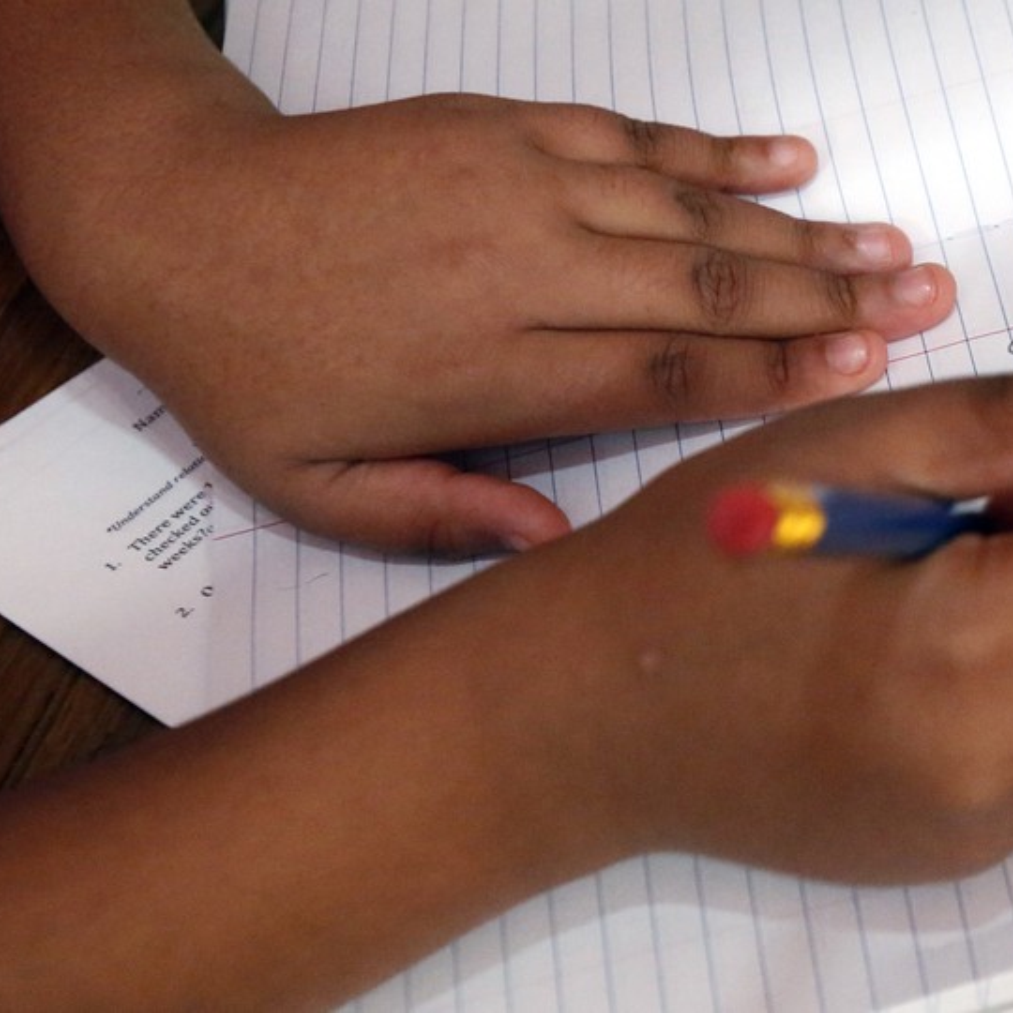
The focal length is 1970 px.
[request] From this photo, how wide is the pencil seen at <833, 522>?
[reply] Approximately 0.3 in
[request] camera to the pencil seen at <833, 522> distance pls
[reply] Approximately 10.0 in
